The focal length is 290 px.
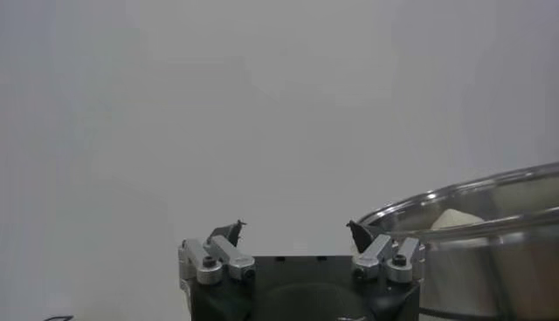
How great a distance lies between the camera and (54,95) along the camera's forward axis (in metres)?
0.581

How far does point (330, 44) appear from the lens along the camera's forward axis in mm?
672

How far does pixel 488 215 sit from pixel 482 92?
45.8 cm

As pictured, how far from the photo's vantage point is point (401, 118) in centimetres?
69.8

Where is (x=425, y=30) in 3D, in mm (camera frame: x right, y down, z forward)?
(366, -338, 716)

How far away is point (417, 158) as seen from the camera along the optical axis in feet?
2.306

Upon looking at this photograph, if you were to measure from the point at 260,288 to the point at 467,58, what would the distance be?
0.838 metres

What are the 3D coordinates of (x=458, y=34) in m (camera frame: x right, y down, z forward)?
(0.458, -0.334, 0.729)

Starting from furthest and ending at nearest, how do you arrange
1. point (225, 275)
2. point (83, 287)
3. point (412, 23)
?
point (412, 23) → point (83, 287) → point (225, 275)

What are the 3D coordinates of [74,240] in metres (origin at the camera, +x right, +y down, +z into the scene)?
(-0.413, 0.151, 0.575)

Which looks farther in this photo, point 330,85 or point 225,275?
point 330,85

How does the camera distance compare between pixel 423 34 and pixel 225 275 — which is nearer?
pixel 225 275

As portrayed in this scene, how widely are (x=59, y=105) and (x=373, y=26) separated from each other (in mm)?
716

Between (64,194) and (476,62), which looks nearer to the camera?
(64,194)

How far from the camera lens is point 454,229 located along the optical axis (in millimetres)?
221

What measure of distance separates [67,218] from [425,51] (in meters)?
0.894

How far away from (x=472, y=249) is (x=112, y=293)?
0.637 meters

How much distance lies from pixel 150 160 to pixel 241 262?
0.518 meters

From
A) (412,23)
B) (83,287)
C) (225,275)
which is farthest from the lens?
(412,23)

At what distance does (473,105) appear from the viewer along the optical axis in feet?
2.408

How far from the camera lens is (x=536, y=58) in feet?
2.523

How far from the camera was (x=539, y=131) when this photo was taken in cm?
76.7

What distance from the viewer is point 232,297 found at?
0.445ft
